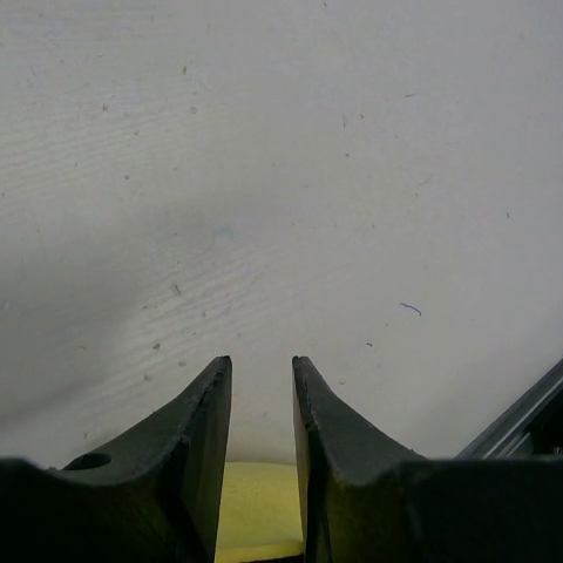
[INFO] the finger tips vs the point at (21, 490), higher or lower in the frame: higher
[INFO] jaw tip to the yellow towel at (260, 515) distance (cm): 12.6
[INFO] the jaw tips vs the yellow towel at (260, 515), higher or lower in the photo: higher
